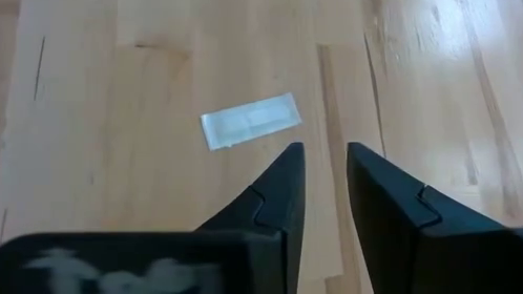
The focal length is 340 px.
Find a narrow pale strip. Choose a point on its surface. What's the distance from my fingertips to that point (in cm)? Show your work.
Where the fingertips would meet: pixel (334, 162), depth ≈ 10.9 cm
Narrow pale strip: pixel (250, 120), depth ≈ 21.5 cm
Forward = object depth - fingertip depth = 21.5 - 10.9 = 10.6 cm
Right of the fingertips ≈ -4.2 cm
Down from the fingertips ≈ -0.8 cm
Total distance = √(forward² + right² + down²) = √(10.6² + (-4.2)² + (-0.8)²) = 11.4 cm
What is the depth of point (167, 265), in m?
0.034
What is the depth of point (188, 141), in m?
0.197
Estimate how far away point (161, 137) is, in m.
0.191
